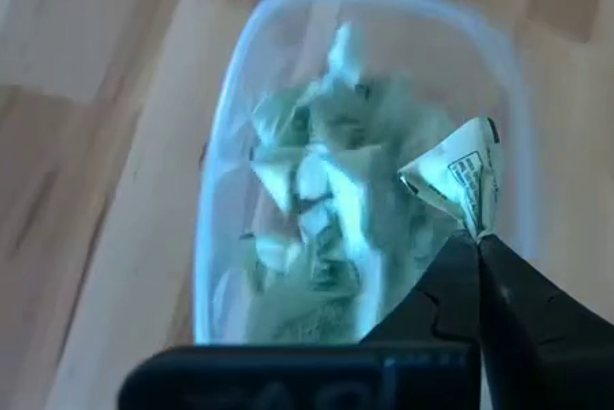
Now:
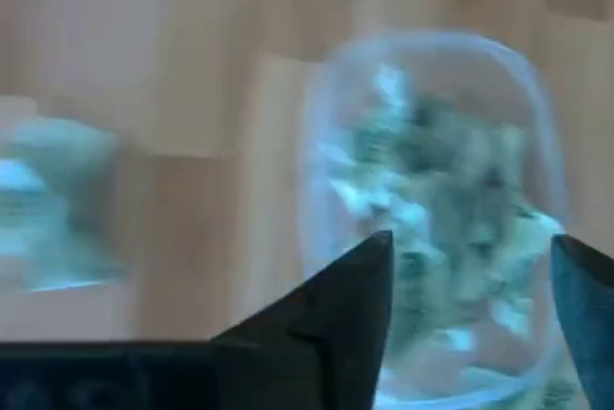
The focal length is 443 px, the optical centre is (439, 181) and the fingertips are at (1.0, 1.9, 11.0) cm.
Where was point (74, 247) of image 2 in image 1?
out of view
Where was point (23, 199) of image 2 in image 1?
out of view
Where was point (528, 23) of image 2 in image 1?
[509, 24]
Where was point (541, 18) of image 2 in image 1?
[523, 19]
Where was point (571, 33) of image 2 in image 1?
[552, 44]
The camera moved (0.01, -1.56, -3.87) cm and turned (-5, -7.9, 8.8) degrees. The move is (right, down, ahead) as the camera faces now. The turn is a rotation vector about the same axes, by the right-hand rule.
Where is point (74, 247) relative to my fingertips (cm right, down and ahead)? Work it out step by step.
In image 1: out of view, so can't triangulate
Estimated depth ~ 18.0 cm
Right of the camera ~ -15.1 cm
Down from the camera ~ 2.7 cm
Offset = (right, down, depth) - fingertips = (-15.1, 2.7, 18.0) - (1.0, 1.9, 11.0) = (-16.1, 0.8, 7.0) cm
Between the fingers? no
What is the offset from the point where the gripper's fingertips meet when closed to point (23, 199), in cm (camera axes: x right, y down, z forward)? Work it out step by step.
In image 1: out of view, so can't triangulate
Estimated depth ~ 17.0 cm
Right of the camera ~ -16.2 cm
Down from the camera ~ 0.7 cm
Offset = (right, down, depth) - fingertips = (-16.2, 0.7, 17.0) - (1.0, 1.9, 11.0) = (-17.2, -1.2, 6.0) cm
Between the fingers? no
